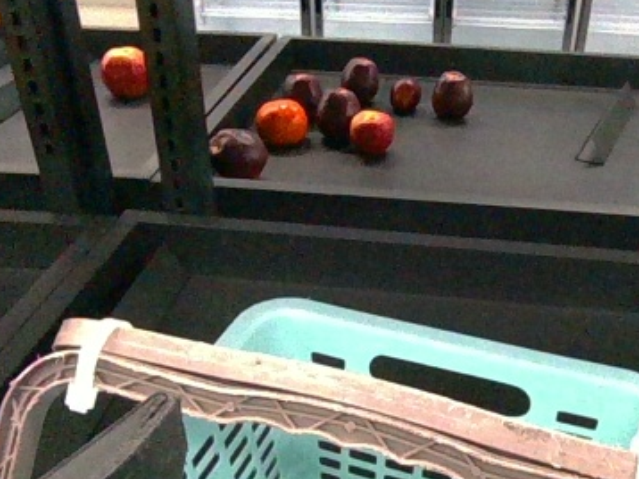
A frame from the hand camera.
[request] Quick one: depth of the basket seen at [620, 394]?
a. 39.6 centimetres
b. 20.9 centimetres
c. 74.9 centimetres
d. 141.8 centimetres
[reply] a.
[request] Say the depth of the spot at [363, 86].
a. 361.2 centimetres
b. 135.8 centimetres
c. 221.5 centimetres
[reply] b.
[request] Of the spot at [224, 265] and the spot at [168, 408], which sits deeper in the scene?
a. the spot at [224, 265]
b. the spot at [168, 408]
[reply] a.
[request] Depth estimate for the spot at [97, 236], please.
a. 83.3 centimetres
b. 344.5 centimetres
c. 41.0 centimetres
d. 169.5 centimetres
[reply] a.
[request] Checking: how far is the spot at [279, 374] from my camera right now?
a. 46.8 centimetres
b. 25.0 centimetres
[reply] b.
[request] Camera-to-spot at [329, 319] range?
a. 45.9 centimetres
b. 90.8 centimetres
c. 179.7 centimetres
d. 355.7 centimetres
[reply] a.
